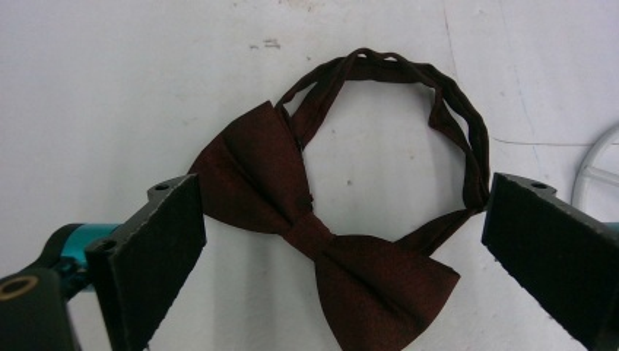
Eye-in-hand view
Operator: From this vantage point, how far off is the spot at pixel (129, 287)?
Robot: 61 millimetres
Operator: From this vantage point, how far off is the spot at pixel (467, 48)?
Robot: 179 millimetres
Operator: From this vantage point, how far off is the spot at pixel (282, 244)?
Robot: 144 millimetres
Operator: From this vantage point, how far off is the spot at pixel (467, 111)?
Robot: 161 millimetres
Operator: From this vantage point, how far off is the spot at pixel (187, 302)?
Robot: 134 millimetres
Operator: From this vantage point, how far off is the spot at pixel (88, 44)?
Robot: 156 millimetres
